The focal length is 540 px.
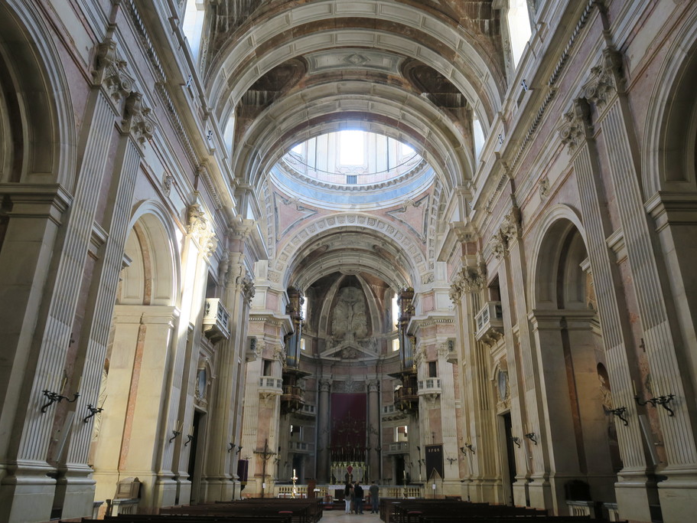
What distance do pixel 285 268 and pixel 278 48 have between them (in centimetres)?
1534

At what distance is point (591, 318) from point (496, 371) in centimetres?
428

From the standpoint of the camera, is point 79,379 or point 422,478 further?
point 422,478

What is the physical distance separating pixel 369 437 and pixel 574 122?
30.5m

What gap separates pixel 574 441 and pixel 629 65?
695cm

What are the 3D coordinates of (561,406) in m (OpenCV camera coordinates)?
(4.27, 2.92, 10.86)

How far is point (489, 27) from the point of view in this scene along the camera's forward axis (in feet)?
47.6

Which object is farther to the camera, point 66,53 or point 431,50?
point 431,50

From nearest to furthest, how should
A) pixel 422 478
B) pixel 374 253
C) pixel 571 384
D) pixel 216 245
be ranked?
pixel 571 384 < pixel 216 245 < pixel 422 478 < pixel 374 253

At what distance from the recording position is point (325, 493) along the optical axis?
93.5 feet

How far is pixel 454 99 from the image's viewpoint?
17901 mm

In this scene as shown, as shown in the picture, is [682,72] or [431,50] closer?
[682,72]

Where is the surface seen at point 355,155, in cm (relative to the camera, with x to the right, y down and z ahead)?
(43, -657, 3381)

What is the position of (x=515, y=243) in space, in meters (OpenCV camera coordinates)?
(4.00, -0.44, 13.00)

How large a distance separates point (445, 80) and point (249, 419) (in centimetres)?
1802

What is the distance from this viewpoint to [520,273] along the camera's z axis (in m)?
12.5

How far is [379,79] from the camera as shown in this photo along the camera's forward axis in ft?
59.5

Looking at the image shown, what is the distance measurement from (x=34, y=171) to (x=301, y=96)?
12.3 metres

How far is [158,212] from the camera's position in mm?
11136

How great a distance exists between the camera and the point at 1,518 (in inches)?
230

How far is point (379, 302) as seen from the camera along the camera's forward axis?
40.0 metres

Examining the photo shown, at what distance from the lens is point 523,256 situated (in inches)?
497

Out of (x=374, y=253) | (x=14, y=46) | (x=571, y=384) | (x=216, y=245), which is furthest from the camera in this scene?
(x=374, y=253)
